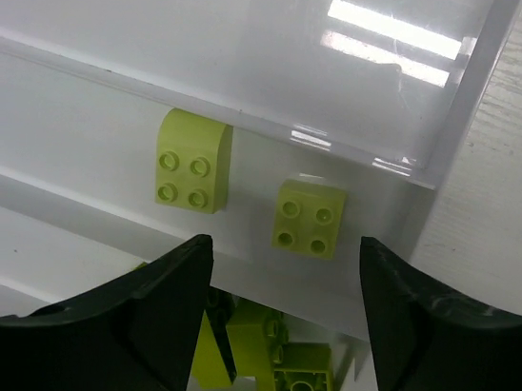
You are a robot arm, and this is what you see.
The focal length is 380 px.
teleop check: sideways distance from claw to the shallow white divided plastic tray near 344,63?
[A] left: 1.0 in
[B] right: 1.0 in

B

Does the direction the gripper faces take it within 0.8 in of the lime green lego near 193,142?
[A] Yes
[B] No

B

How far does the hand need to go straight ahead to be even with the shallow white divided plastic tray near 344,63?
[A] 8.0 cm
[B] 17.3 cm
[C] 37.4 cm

A

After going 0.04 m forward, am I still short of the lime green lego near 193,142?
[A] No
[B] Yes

B

